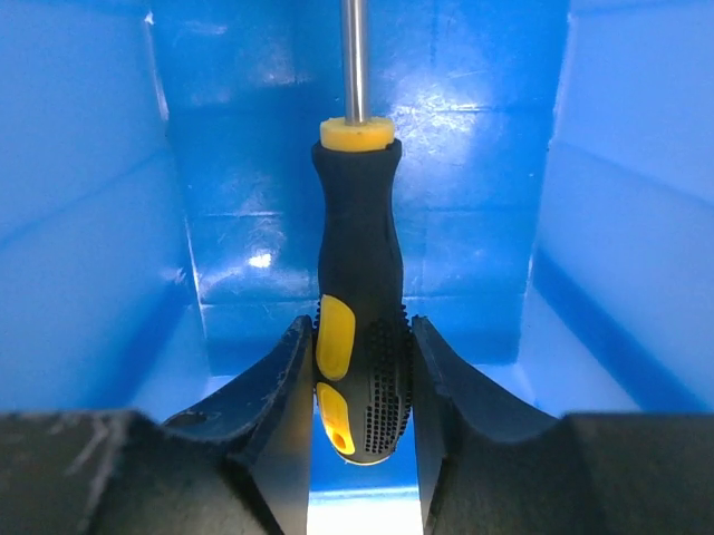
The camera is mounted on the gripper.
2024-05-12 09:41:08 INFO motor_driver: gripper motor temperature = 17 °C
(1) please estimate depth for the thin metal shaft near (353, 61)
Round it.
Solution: Approximately 11 centimeters.
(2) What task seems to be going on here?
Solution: A gripper seems to be picking up or placing a tool in a bin.
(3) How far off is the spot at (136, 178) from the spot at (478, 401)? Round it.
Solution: Approximately 11 centimeters.
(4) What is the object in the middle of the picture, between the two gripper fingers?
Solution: It is a screwdriver-like hand tool.
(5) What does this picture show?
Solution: A dark gripper's two fingers are on either side of a black and yellow handle with a metal shaft, above the inside of a blue container.
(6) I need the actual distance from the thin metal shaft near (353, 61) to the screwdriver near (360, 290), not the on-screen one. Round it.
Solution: Approximately 5 centimeters.
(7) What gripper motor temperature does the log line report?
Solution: The log line reports a gripper motor temperature of 17 °C.
